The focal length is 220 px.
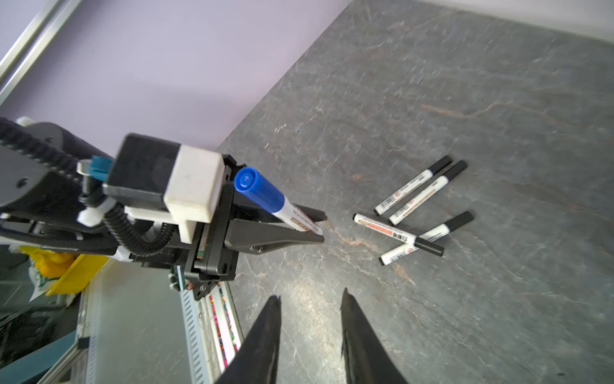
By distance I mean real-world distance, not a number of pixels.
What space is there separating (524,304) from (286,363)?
33.0cm

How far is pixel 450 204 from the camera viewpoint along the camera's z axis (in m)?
0.313

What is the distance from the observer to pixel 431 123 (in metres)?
0.370

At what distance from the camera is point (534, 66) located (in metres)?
0.326

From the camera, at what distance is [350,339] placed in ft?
0.244

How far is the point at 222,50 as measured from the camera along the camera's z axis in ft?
1.835

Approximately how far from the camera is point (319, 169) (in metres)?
0.451

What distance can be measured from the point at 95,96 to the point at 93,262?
532 mm

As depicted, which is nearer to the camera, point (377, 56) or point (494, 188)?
point (494, 188)

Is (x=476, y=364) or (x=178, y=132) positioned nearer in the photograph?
(x=476, y=364)

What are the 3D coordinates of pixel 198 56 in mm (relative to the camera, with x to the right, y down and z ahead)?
(-284, -302, 542)

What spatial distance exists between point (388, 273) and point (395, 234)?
0.057 meters

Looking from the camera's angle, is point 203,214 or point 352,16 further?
point 352,16

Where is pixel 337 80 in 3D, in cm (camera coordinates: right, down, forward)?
(6.4, -23.9, 52.4)

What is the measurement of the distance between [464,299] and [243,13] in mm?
699

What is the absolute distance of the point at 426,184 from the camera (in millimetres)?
338

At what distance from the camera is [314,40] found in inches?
25.67

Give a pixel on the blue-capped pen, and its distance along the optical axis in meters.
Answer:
[265,196], 0.116 meters
